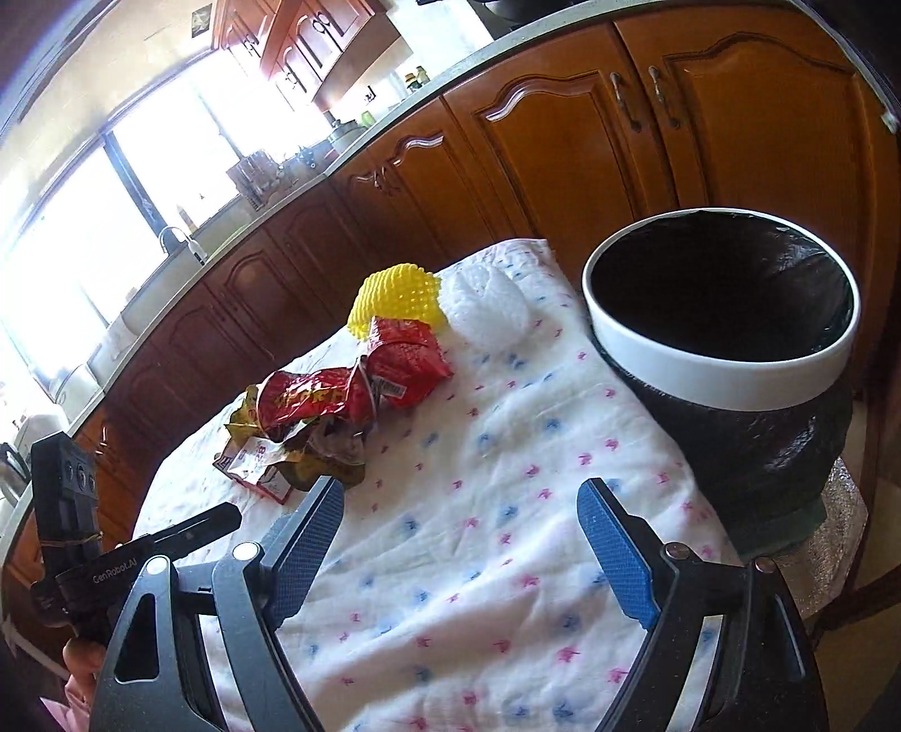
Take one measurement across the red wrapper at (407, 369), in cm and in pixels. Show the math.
Physical size ≈ 7.3 cm
Endpoints: (382, 318), (423, 399)
Apparent size = √((423 - 382)² + (399 - 318)²) = 91 px
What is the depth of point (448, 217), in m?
0.988
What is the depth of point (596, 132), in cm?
46.5
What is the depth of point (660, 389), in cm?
15.8
